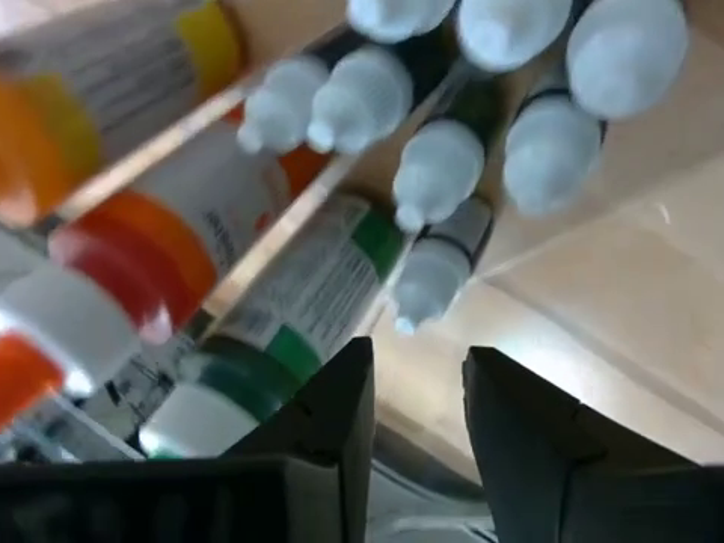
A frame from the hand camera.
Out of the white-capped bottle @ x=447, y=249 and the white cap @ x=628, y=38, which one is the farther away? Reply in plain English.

I think the white-capped bottle.

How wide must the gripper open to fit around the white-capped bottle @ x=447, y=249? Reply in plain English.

I'd estimate 0.6in.

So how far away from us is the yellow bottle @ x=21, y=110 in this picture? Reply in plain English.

It's 3.6in away.

